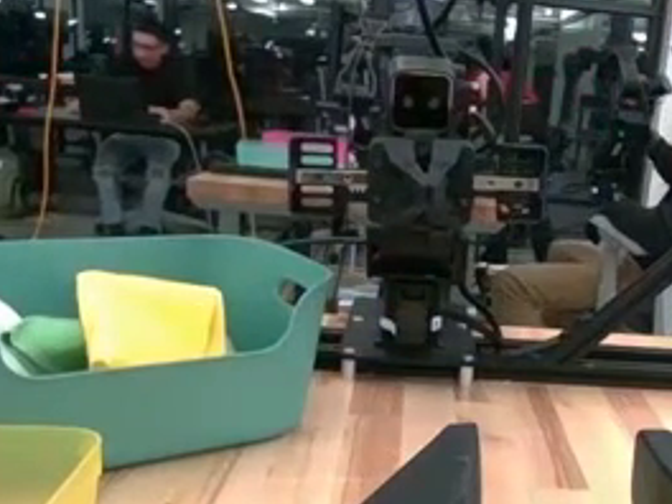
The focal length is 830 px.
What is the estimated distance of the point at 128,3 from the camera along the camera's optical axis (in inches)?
181.69

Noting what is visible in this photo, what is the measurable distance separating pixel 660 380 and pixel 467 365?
0.662ft

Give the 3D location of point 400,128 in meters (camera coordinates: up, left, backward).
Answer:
(0.093, -0.051, -0.638)

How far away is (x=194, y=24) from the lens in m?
4.569

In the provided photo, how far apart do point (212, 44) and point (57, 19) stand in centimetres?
80.5

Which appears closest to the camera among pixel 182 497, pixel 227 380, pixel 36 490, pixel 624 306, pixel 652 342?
pixel 36 490

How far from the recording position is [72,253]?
2.427ft

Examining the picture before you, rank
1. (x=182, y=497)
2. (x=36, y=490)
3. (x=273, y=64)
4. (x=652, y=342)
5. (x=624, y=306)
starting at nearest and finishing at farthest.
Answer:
(x=36, y=490) → (x=182, y=497) → (x=624, y=306) → (x=652, y=342) → (x=273, y=64)

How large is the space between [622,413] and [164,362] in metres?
0.409

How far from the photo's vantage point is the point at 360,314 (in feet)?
2.839

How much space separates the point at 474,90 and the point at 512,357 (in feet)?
0.955

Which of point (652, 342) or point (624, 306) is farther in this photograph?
point (652, 342)

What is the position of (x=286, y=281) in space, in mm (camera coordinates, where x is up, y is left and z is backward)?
(-26, 40, -736)

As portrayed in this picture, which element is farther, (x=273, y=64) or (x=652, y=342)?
(x=273, y=64)

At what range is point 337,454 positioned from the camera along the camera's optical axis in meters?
0.635

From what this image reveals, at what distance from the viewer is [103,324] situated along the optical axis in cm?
65.2

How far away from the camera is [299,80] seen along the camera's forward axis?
4.499 meters

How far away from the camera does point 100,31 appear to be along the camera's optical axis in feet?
15.373

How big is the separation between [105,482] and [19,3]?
4.641 meters

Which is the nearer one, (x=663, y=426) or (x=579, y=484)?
(x=579, y=484)

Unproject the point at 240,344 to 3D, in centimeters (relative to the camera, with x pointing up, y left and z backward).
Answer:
(-8.5, 8.3, -76.7)

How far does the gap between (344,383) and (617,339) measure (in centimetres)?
33.1

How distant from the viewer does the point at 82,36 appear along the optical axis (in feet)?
15.440
